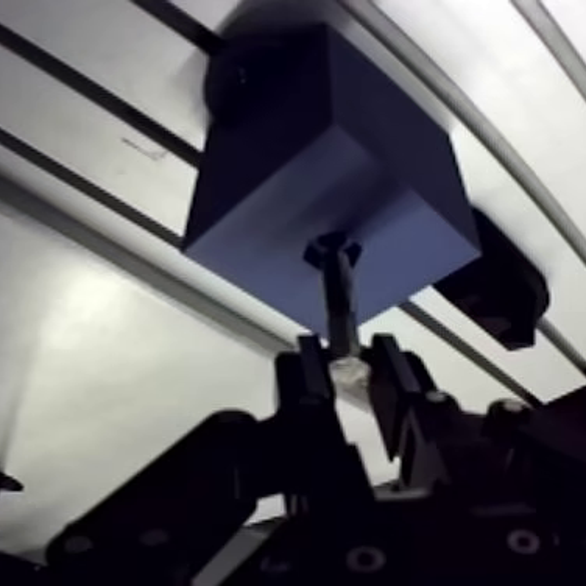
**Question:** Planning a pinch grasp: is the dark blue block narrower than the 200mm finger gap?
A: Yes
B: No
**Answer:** A

